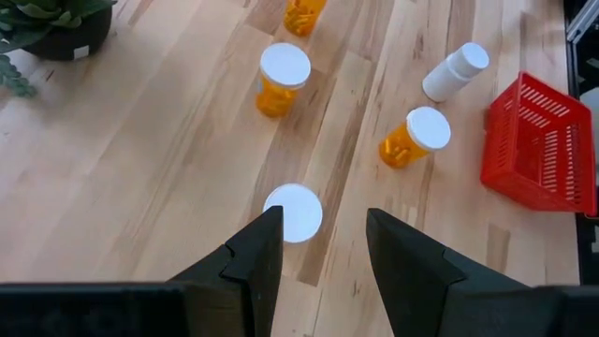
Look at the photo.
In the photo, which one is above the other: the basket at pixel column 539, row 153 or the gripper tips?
The basket at pixel column 539, row 153
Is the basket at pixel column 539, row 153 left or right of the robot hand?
Right
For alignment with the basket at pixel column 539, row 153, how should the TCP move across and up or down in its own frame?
Right 0.312 metres; down 0.060 metres
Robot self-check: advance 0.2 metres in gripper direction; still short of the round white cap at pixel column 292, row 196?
No
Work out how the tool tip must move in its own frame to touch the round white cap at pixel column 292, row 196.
Left 0.017 metres; down 0.041 metres; forward 0.115 metres
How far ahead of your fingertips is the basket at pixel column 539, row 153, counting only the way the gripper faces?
0.295 metres
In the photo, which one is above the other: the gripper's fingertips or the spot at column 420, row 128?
The spot at column 420, row 128
